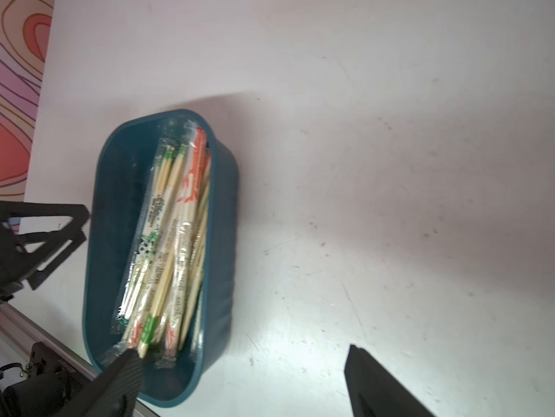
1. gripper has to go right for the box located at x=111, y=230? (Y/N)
N.
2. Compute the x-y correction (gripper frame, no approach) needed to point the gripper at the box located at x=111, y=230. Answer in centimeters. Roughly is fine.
Left: 17 cm, then down: 6 cm.
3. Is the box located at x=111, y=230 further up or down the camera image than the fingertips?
Up.
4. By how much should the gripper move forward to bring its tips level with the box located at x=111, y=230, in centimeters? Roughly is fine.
Approximately 20 cm.
